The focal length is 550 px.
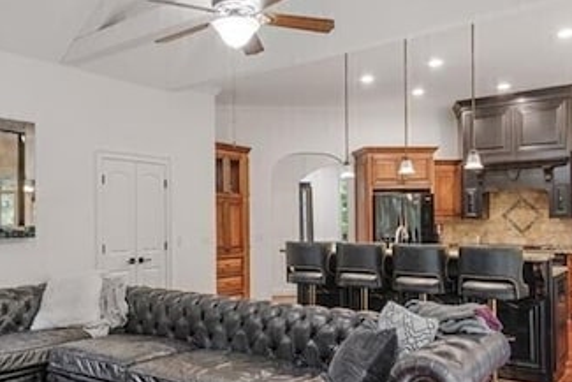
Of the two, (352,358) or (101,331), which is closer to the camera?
(352,358)

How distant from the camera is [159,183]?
633cm

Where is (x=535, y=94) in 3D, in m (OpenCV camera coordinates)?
(3.30, -1.28, 7.93)

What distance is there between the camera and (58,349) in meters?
3.71

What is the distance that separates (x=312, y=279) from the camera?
5.24 m

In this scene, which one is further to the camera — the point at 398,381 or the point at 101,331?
the point at 101,331

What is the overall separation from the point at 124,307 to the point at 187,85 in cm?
290

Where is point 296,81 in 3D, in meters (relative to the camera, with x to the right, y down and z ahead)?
(0.11, -1.42, 7.36)

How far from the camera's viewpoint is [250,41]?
11.7ft

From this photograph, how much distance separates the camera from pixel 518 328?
15.1 ft

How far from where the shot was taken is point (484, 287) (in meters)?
4.34

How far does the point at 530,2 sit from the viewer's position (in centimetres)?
427

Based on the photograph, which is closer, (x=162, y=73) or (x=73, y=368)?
(x=73, y=368)

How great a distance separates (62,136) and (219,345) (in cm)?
283

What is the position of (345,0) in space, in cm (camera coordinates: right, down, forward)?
(50, -165, 500)

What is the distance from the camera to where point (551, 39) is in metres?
6.02

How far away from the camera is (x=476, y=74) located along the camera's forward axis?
23.8ft

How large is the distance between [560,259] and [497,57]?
2.82 metres

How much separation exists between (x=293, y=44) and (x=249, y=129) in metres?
3.43

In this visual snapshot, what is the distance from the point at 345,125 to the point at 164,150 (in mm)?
3463

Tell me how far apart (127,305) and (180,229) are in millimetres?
2231

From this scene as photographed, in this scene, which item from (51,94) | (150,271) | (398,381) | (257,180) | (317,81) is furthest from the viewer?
(257,180)

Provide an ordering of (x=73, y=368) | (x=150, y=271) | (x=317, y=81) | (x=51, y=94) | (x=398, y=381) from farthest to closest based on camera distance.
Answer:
(x=317, y=81)
(x=150, y=271)
(x=51, y=94)
(x=73, y=368)
(x=398, y=381)
